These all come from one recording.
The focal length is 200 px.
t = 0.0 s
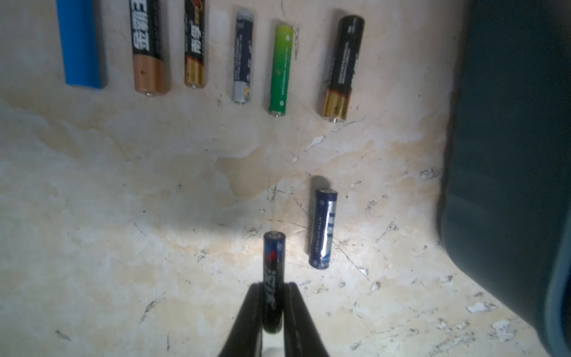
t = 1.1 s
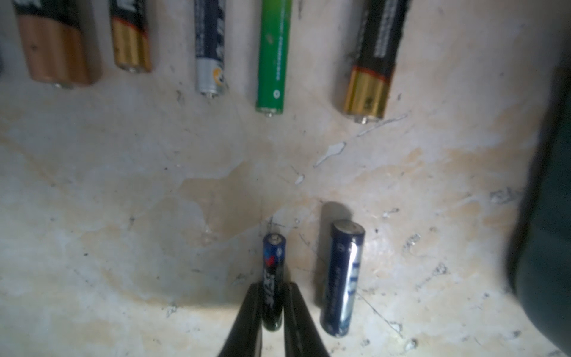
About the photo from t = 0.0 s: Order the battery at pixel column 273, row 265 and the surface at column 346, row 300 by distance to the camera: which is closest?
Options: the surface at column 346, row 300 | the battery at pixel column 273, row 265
the battery at pixel column 273, row 265

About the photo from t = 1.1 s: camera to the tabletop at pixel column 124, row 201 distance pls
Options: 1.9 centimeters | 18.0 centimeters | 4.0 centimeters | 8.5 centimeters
8.5 centimeters

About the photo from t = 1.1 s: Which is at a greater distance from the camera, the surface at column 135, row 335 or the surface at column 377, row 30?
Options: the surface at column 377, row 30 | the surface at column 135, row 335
the surface at column 135, row 335

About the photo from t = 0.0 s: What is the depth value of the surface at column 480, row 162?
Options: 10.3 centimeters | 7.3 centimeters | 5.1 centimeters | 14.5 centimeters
10.3 centimeters

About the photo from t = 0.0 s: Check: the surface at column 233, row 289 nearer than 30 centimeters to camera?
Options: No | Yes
Yes

